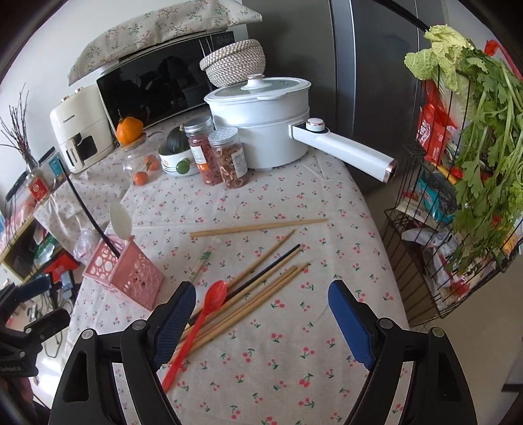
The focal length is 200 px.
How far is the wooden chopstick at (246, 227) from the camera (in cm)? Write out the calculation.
Real size ≈ 24.0 cm
Edge pixels: (190, 235), (327, 218)
Size in the image = √((327 - 190)² + (235 - 218)²) = 138 px
Distance = focal length · real size / size in the image = 200 · 24.0 / 138 = 34.8 cm
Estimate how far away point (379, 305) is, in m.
0.215
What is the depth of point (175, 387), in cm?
18.0
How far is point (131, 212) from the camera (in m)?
0.414
